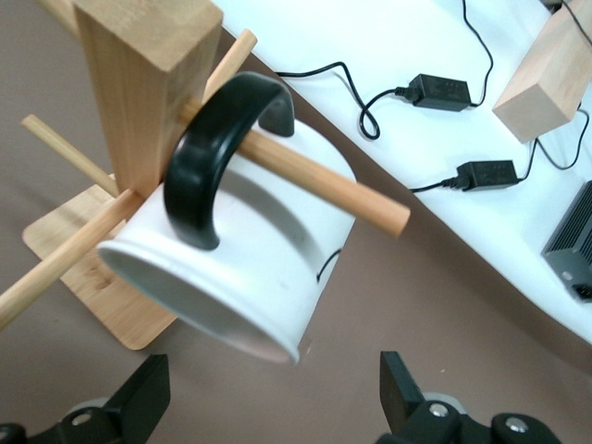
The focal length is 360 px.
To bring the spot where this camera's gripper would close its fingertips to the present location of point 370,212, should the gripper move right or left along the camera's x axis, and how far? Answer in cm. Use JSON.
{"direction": "right", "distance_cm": 3.1}

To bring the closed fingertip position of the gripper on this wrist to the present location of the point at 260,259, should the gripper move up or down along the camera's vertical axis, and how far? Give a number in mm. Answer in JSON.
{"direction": "up", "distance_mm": 50}

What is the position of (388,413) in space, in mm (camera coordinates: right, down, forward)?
(34, 71, 134)

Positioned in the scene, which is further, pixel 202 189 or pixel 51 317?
pixel 51 317

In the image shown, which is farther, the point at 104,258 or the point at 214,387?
the point at 214,387

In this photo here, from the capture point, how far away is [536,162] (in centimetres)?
70.5

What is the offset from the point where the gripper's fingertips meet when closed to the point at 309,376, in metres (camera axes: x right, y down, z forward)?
(0.023, 0.116, 0.259)

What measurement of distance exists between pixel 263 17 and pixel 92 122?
0.30 metres

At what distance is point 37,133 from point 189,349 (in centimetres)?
25.1

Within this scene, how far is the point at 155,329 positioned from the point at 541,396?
0.58 metres

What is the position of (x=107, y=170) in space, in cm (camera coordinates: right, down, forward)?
(-21.1, -6.1, 39.3)

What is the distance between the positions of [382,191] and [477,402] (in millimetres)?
331

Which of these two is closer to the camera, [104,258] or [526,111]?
[104,258]

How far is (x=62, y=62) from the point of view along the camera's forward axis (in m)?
0.40

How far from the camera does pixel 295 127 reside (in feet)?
0.50

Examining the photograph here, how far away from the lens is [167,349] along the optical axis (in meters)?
0.37

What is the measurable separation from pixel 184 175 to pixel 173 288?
86 mm

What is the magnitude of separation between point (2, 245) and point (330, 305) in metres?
0.35

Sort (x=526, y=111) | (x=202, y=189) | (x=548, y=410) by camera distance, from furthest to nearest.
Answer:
(x=526, y=111) > (x=548, y=410) > (x=202, y=189)

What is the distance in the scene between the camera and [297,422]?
406 millimetres

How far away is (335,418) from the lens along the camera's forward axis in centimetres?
42.3

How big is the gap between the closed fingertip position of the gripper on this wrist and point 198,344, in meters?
0.25

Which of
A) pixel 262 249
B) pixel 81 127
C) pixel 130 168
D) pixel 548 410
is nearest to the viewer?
pixel 262 249

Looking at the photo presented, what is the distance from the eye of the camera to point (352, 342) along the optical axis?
1.496 ft

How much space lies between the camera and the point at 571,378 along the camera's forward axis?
58.9 cm

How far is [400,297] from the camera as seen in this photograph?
19.65 inches

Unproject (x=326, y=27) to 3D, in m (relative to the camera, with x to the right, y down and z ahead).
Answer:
(0.044, -0.323, 0.579)
